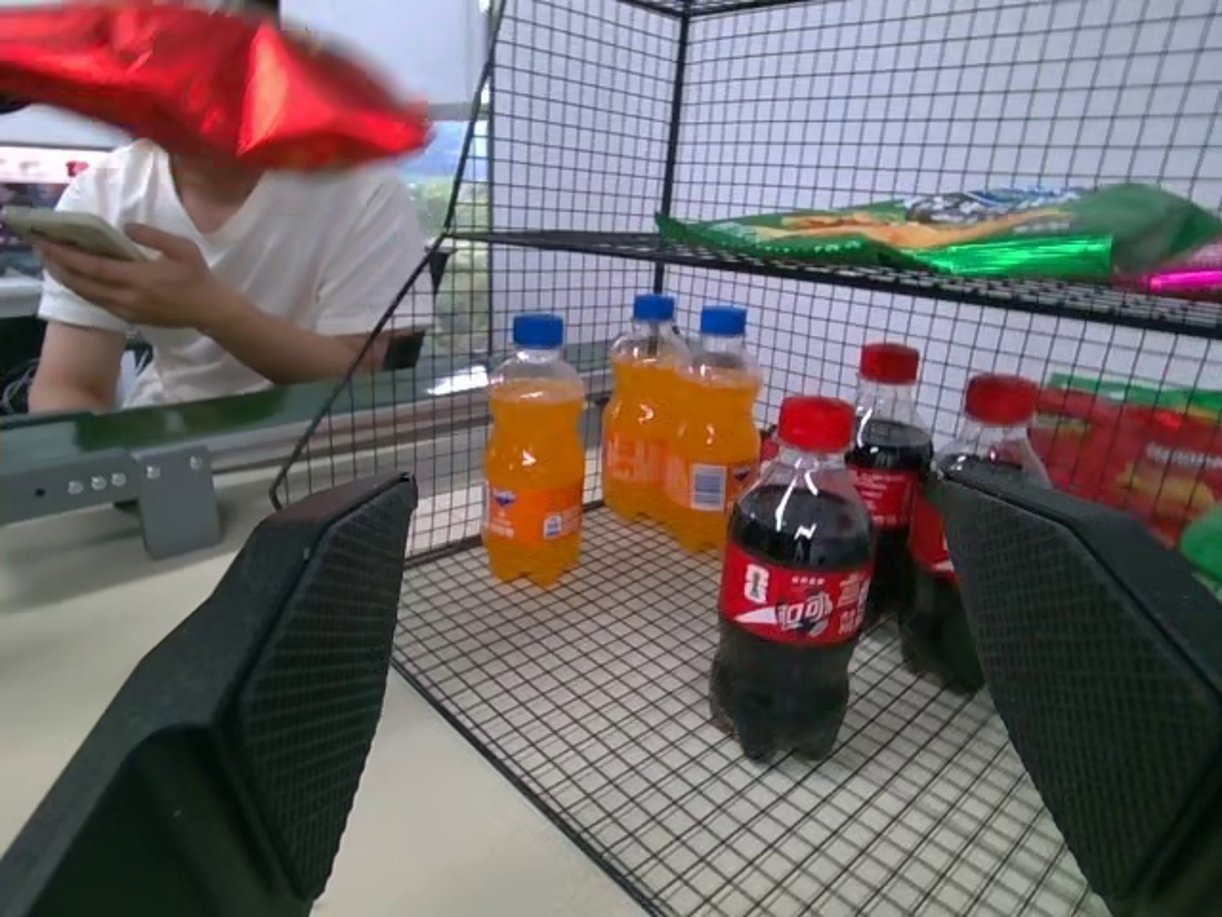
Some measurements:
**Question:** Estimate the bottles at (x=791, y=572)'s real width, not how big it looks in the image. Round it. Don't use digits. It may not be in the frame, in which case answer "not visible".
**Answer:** Seven centimetres.

